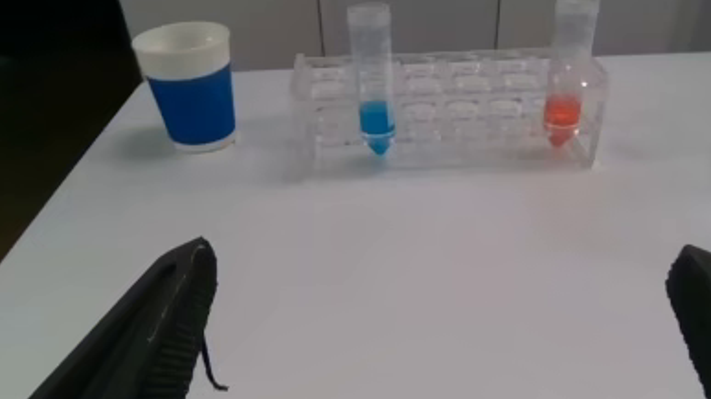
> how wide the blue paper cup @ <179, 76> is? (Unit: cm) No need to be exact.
Around 6cm across.
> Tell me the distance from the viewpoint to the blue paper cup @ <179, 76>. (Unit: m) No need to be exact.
0.47m from the camera.
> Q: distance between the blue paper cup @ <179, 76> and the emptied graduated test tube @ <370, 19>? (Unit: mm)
Approximately 160mm.
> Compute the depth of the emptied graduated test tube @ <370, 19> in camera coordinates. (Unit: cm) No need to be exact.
The camera is 43cm from the emptied graduated test tube @ <370, 19>.
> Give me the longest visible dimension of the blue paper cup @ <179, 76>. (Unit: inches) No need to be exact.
Roughly 4in at its longest.
